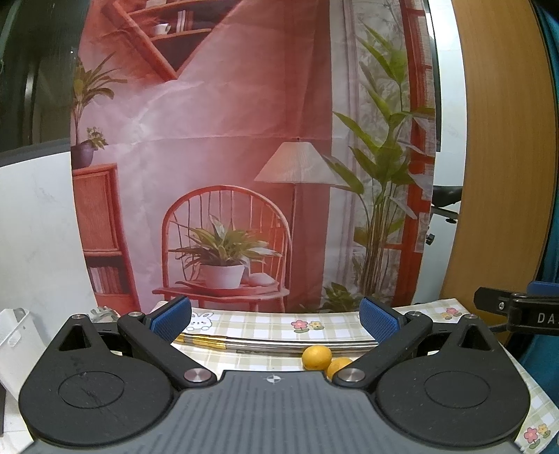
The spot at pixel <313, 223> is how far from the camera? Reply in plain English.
The spot at pixel <313, 223> is at a depth of 78.0 cm.
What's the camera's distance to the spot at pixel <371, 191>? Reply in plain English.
Measured from the camera, the spot at pixel <371, 191> is 75.7 cm away.
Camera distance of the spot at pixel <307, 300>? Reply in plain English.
As far as I can tell, the spot at pixel <307, 300> is 85.8 cm from the camera.
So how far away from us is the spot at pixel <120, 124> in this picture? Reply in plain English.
In camera coordinates, the spot at pixel <120, 124> has a depth of 65.0 cm.
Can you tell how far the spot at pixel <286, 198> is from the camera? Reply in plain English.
Along the camera's viewing axis, the spot at pixel <286, 198> is 75.5 cm out.
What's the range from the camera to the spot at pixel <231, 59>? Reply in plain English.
The camera is separated from the spot at pixel <231, 59> by 63.1 cm.
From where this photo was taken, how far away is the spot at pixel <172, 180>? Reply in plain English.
The camera is separated from the spot at pixel <172, 180> by 71.7 cm.
